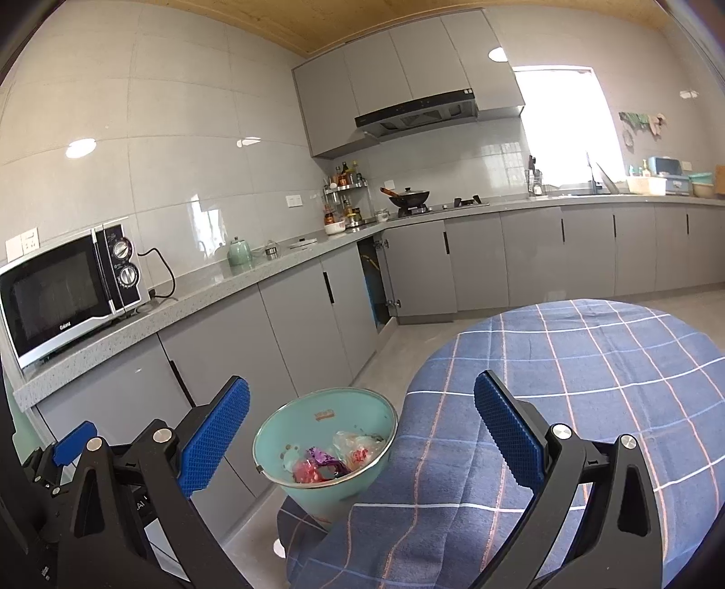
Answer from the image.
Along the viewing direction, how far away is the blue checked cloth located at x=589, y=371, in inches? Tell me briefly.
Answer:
The depth of the blue checked cloth located at x=589, y=371 is 11.8 inches.
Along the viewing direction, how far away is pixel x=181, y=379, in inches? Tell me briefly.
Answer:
The depth of pixel x=181, y=379 is 23.2 inches.
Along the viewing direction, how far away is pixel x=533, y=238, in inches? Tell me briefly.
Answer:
The depth of pixel x=533, y=238 is 59.1 inches.
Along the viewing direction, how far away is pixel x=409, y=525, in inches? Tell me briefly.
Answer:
The depth of pixel x=409, y=525 is 7.7 inches.
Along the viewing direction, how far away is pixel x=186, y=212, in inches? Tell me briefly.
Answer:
The depth of pixel x=186, y=212 is 46.1 inches.
